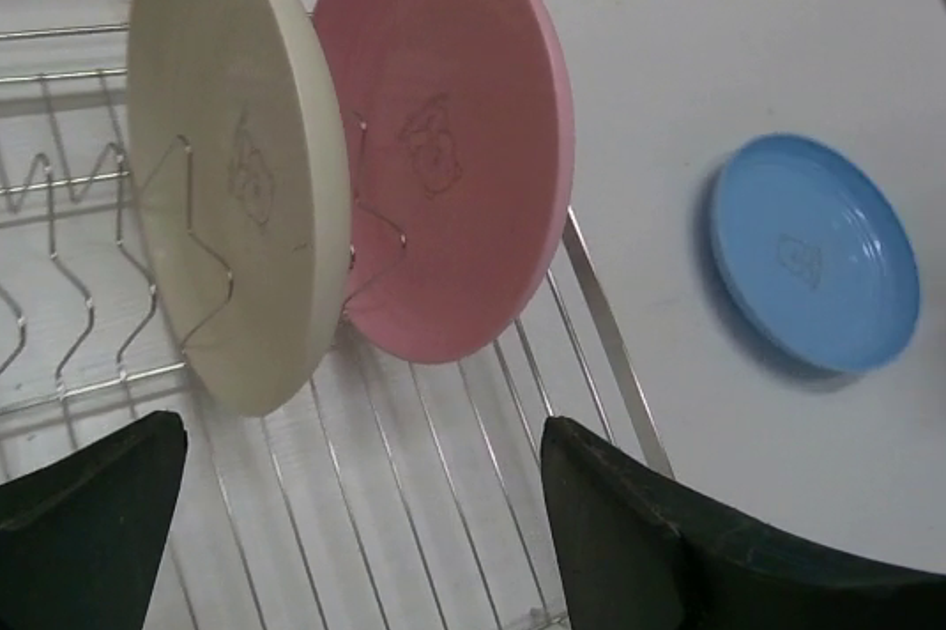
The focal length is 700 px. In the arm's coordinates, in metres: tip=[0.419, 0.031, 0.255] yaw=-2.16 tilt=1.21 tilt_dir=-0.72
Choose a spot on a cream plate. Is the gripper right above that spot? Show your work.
Cream plate: pixel (228, 169)
Where the gripper would land: (234, 514)
Gap right in the image ≈ -0.024 m
Gap up in the image ≈ 0.132 m
Image right, in the arm's axes = (cos(yaw), sin(yaw)) = (cos(-2.16), sin(-2.16)) = (-0.556, -0.831)
Image up, in the arm's axes = (-sin(yaw), cos(yaw)) = (0.831, -0.556)
Move = gap right · image right + gap up · image up = -0.024 · (-0.556, -0.831) + 0.132 · (0.831, -0.556) = (0.123, -0.053) m
Goal = tip + move = (0.419, 0.031) + (0.123, -0.053) = (0.542, -0.022) m
Distance to move = √(0.123² + (-0.053)²) = 0.134 m
Lined up (within 0.02 m)? 0.134 ≥ 0.02, so no
